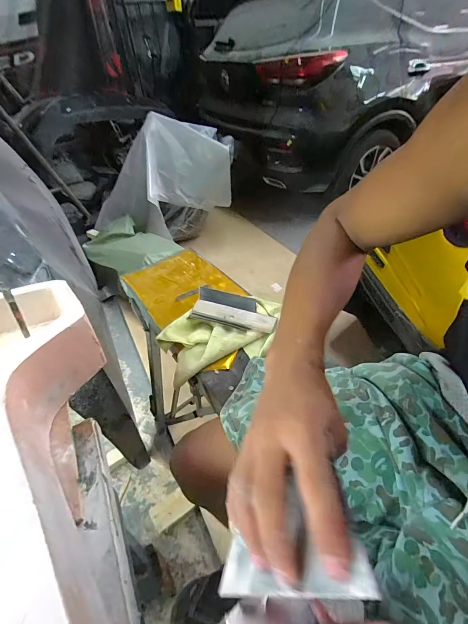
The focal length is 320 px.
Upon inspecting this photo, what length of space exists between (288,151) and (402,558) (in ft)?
7.325

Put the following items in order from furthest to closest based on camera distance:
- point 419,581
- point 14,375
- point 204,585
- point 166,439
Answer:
1. point 166,439
2. point 204,585
3. point 14,375
4. point 419,581

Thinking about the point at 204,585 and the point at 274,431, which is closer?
the point at 274,431

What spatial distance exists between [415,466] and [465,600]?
0.129m

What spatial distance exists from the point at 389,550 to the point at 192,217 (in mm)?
2096

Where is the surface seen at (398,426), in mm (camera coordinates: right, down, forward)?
(204, 142, 399)

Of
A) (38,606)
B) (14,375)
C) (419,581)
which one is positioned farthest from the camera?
(14,375)

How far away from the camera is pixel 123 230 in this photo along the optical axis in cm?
202.3

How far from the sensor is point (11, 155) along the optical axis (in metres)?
1.420

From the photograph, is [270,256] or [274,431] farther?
[270,256]

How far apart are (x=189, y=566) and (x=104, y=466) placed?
70.8 centimetres

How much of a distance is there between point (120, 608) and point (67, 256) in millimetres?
1293

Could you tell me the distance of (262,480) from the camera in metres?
0.212

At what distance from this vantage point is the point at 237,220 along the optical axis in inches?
95.06

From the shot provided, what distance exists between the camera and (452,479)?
0.344 metres

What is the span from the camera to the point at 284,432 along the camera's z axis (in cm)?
22.6

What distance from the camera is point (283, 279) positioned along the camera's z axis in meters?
1.884

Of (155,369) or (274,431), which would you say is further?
(155,369)

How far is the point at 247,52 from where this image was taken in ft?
6.938

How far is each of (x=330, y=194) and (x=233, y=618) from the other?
8.654 ft

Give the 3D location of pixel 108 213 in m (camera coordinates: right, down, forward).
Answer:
(-0.842, -0.661, 2.152)

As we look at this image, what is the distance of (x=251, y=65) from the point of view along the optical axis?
2.101 metres

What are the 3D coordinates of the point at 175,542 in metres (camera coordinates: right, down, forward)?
(-0.184, 0.725, 1.012)
